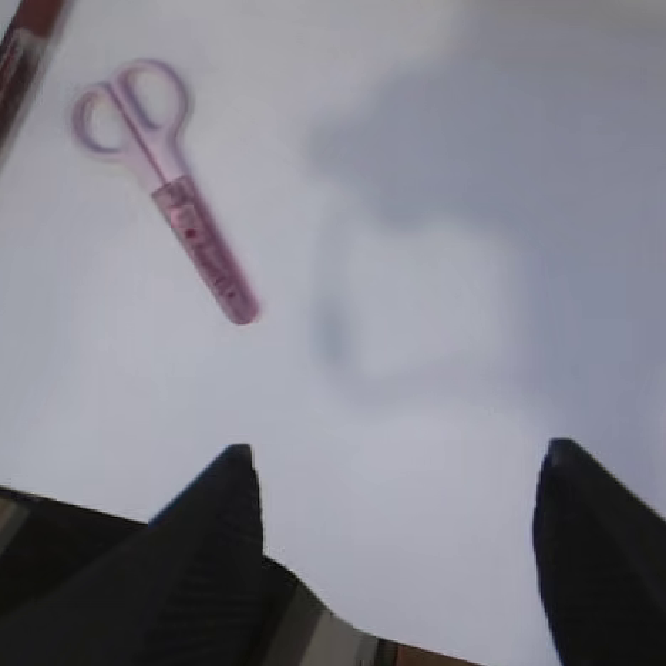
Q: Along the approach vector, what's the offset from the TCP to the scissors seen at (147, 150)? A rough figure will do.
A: 21 cm ahead.
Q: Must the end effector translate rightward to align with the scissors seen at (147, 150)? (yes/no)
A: No
